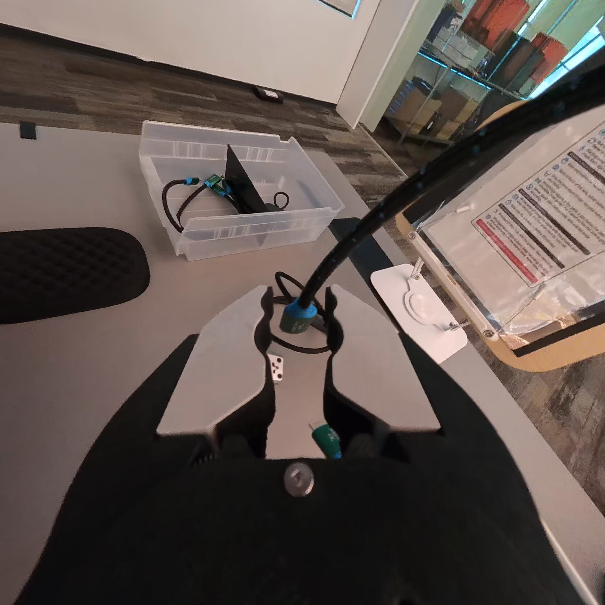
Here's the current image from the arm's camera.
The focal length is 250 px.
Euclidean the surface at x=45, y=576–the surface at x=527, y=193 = 51 cm
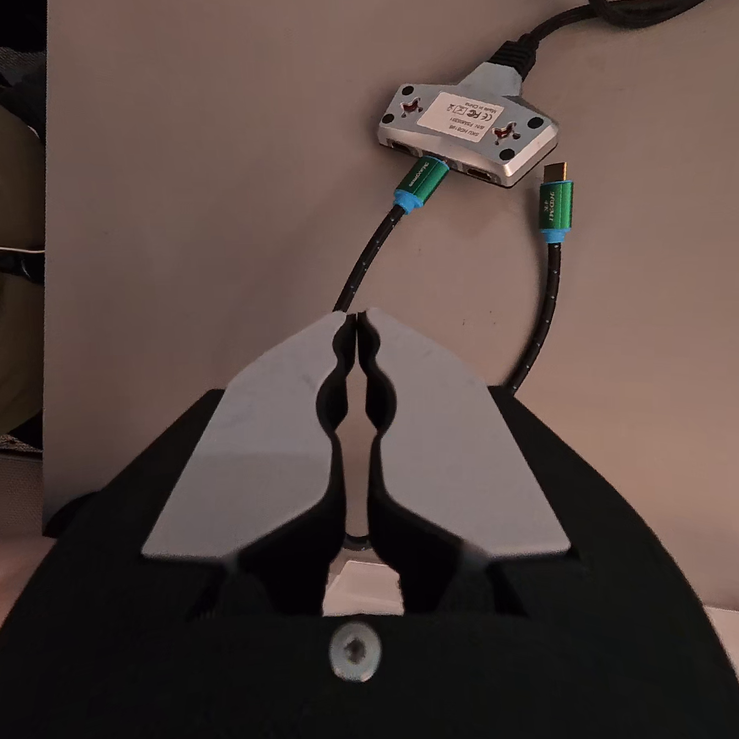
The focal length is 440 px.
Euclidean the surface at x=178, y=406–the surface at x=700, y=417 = 32 cm
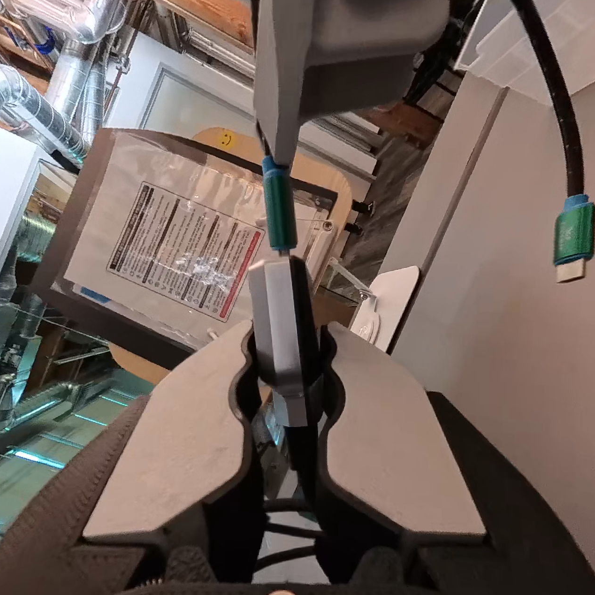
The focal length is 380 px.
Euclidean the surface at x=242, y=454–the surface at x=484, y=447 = 5 cm
